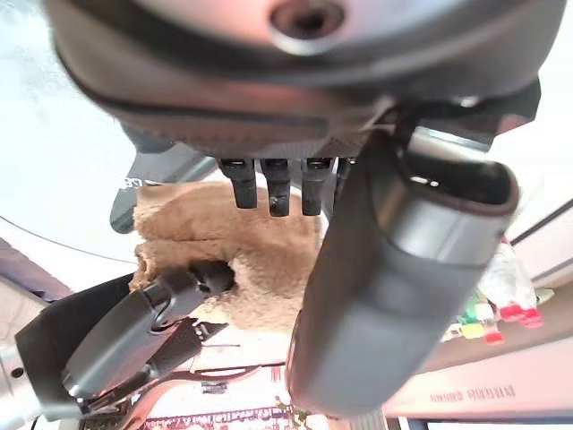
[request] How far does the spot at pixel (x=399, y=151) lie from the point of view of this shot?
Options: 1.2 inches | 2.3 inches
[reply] 2.3 inches
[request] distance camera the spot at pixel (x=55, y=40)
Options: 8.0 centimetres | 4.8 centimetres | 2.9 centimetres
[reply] 4.8 centimetres
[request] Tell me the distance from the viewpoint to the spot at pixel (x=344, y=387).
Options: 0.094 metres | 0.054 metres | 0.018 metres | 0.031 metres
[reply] 0.094 metres
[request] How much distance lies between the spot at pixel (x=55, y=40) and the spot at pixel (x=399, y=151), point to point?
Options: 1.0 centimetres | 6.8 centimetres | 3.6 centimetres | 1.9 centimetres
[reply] 6.8 centimetres
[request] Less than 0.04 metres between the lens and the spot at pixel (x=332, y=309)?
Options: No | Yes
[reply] No
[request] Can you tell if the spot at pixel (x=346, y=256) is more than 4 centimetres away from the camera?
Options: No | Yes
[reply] Yes
